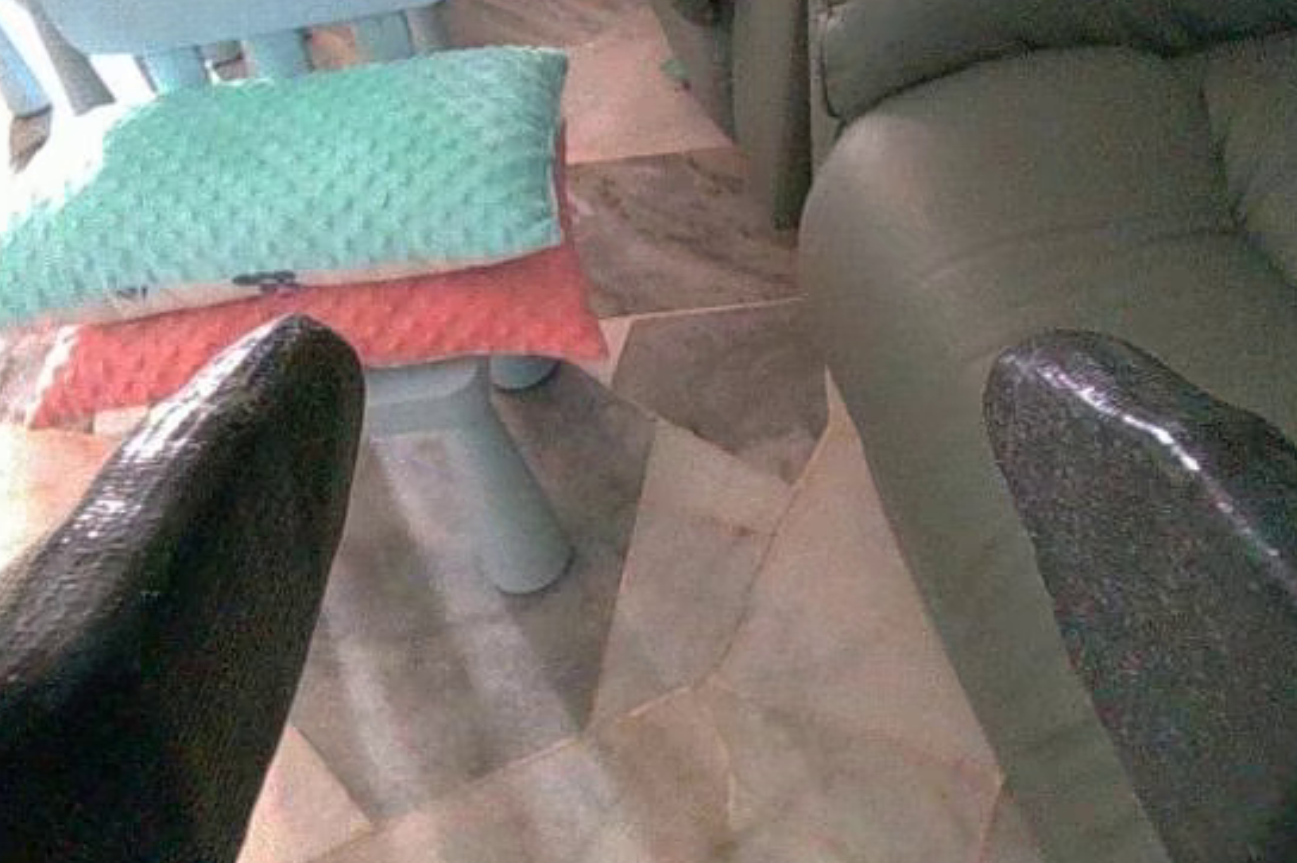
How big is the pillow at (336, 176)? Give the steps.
Actual size ~ 42.6 cm
Opposite edges: (2, 227), (554, 143)
Size in pixels = sqrt((554 - 2)**2 + (227 - 143)**2) = 558 px
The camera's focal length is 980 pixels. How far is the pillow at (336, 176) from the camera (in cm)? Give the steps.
Distance = focal length * actual size / size in pixels = 980 * 42.6 / 558 = 74.8 cm
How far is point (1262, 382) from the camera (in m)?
0.497
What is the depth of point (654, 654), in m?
0.917
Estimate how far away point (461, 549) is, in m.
1.025
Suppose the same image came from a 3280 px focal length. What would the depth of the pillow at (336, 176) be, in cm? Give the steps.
Distance = focal length * actual size / size in pixels = 3280 * 42.6 / 558 = 250.4 cm
